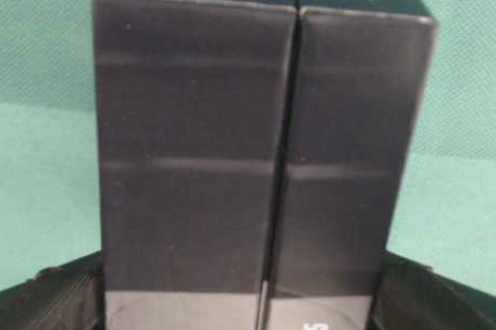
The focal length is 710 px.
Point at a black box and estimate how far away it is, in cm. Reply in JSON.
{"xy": [194, 42], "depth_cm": 10.7}
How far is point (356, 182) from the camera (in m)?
0.123
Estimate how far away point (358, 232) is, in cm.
12.8
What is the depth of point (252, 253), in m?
0.130
